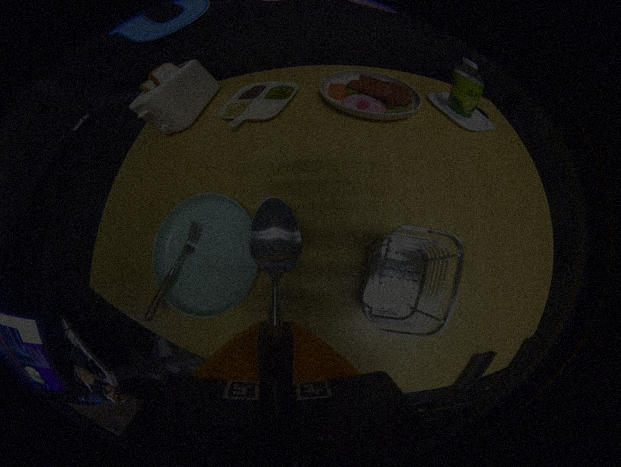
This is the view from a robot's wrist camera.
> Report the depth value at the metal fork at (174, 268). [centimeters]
The metal fork at (174, 268) sits about 28.0 cm away.
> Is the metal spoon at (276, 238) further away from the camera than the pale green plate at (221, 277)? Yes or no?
No.
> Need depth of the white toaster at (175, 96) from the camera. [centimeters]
Its depth is about 29.8 cm.
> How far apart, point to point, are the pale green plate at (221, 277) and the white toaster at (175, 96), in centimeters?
roughly 45.4 cm
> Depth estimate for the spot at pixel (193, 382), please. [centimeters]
5.2 cm.
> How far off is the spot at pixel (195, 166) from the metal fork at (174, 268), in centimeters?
Around 22.9 cm, point to point.
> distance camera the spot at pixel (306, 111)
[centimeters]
The spot at pixel (306, 111) sits about 34.3 cm away.
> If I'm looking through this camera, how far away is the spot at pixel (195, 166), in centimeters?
Looks like 35.4 cm.
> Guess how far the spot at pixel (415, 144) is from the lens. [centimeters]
I'd say 28.8 cm.
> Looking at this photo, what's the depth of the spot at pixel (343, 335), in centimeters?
Maybe 23.5 cm.
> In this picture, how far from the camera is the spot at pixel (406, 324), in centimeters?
It's roughly 22.2 cm from the lens.
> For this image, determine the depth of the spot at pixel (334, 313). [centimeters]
Estimated at 24.5 cm.
